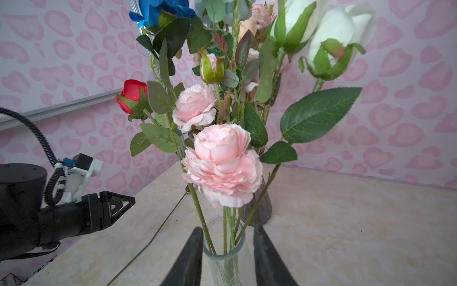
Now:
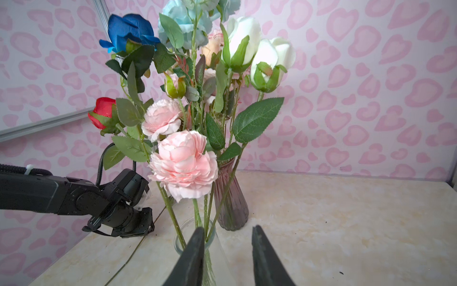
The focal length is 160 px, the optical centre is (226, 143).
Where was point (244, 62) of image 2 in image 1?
[302, 39]
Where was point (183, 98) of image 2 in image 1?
[219, 83]
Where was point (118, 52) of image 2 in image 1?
[149, 26]
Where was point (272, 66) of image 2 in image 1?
[344, 45]
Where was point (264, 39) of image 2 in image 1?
[335, 8]
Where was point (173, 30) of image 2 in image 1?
[214, 0]
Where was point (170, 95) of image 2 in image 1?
[206, 80]
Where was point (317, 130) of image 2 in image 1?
[357, 126]
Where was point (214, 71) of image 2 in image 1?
[257, 52]
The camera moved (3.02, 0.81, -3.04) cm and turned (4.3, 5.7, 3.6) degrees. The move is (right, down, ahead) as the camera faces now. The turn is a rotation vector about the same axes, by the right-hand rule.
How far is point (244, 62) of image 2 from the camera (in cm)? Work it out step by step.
In image 1: (302, 39)
Lens distortion: small, but non-square pixels can throw off triangulation
Depth by eye ~ 20.0 cm
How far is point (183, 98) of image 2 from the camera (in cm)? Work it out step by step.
In image 1: (219, 83)
Lens distortion: small
Corrected for the turn = (219, 83) rotated by (-4.3, -5.7, -3.6) degrees = (200, 97)
Disparity in x = 200 - 183 = 17 px
Pixels from centre = 200 - 226 = -26 px
Depth = (focal length * move right - pixels from centre * move ahead) / disparity = (160 * 3.02 - (-26) * (-3.04)) / 17 = (483.2 - 79.04) / 17 = 404.16 / 17 = 23.8 cm
